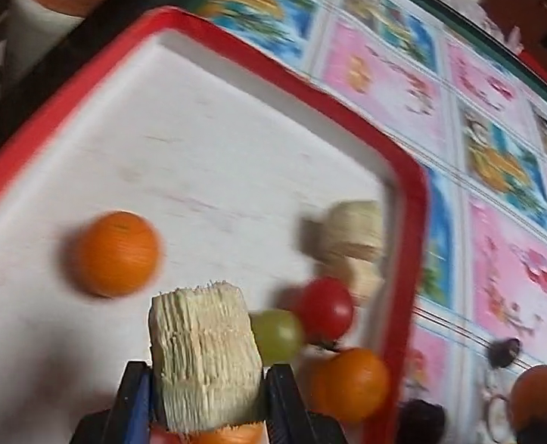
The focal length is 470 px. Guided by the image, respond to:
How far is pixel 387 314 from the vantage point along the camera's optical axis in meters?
0.244

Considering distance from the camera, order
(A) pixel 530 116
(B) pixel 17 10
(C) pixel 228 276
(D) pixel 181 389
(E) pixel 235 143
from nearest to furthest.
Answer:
1. (D) pixel 181 389
2. (C) pixel 228 276
3. (E) pixel 235 143
4. (A) pixel 530 116
5. (B) pixel 17 10

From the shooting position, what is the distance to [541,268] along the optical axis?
359mm

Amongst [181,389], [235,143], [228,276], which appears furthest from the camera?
[235,143]

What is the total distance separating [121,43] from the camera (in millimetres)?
226

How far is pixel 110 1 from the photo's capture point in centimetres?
32.6

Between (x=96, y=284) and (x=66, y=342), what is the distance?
0.027 meters

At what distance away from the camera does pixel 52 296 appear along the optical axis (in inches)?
6.80

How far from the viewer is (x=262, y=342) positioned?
7.54 inches

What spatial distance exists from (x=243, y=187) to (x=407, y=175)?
11.6 centimetres

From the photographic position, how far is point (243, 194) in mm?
247

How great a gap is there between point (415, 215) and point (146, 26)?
196 millimetres

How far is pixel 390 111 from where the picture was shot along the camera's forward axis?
0.372m

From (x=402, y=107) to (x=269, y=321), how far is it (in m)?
0.263

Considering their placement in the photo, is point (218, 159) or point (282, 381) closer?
point (282, 381)

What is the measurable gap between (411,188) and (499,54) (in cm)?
47.0

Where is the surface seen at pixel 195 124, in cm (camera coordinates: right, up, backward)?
(-4.3, 5.5, -25.6)

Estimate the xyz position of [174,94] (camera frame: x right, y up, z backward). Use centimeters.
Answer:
(-5.6, 7.5, -26.1)

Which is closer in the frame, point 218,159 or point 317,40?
point 218,159

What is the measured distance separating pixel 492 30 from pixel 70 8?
1.354 meters

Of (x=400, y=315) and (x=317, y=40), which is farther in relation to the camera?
(x=317, y=40)

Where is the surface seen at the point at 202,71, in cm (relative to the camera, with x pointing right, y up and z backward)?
(-4.3, 9.6, -28.2)

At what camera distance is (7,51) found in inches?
26.34
